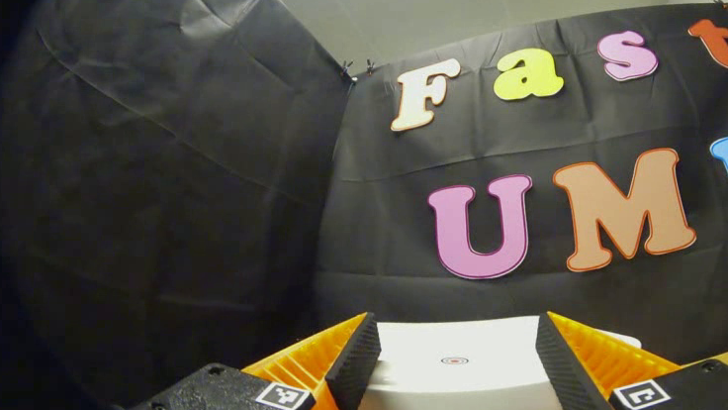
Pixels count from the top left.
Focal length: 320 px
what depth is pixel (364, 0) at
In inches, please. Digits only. 69.7
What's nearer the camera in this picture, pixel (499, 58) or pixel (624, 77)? pixel (624, 77)
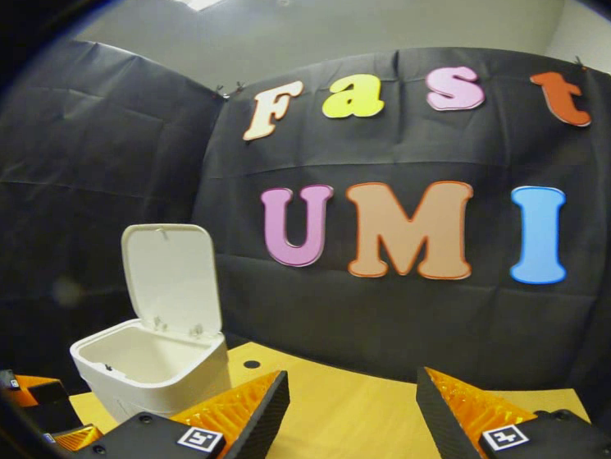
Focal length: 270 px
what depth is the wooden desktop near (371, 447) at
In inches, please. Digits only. 13.6
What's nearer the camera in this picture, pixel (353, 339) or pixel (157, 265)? pixel (157, 265)
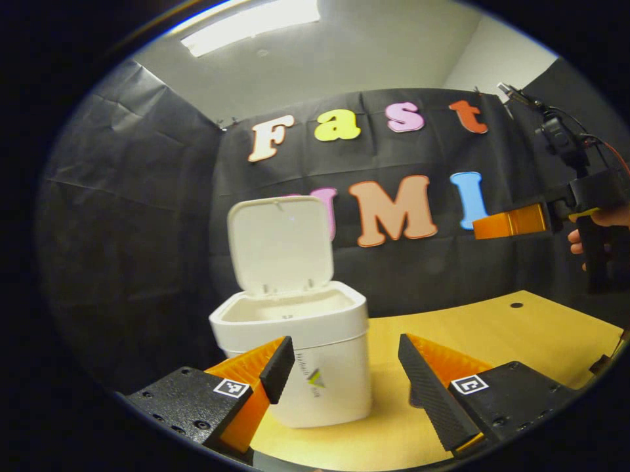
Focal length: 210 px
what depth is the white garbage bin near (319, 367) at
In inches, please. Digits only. 7.7
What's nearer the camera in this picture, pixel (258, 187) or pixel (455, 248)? pixel (455, 248)
